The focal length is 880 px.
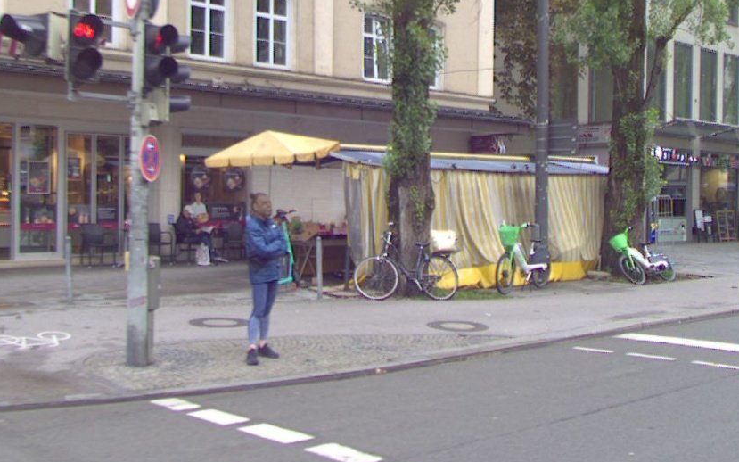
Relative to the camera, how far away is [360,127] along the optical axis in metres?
22.3

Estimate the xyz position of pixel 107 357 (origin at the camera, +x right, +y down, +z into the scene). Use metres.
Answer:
(-2.58, 1.19, 8.66)

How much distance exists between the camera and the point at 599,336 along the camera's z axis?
10.7 meters

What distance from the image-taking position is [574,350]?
31.4 ft

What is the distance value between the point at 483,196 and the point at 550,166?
2.49 meters

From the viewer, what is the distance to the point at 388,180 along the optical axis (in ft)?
47.9

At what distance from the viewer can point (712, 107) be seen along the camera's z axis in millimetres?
35265

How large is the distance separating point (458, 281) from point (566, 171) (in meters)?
5.16

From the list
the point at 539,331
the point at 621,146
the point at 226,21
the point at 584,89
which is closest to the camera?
the point at 539,331

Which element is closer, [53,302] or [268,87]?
[53,302]

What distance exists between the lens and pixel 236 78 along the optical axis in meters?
19.8

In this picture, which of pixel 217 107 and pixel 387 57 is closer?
pixel 387 57

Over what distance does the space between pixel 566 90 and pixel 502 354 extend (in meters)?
27.0

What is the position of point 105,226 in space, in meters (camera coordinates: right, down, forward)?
(-5.43, -0.11, 18.06)

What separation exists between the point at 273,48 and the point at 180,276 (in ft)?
23.1

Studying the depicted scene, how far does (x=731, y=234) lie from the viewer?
3555 centimetres

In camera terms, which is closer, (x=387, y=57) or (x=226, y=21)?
(x=387, y=57)

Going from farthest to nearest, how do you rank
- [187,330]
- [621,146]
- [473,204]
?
[621,146]
[473,204]
[187,330]

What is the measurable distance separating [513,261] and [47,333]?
776 centimetres

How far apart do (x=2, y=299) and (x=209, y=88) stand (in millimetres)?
6823

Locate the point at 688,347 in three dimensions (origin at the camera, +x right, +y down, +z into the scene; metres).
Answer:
(3.48, 1.22, 9.83)

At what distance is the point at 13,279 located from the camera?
14807 mm

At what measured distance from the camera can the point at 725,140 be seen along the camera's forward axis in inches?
1388
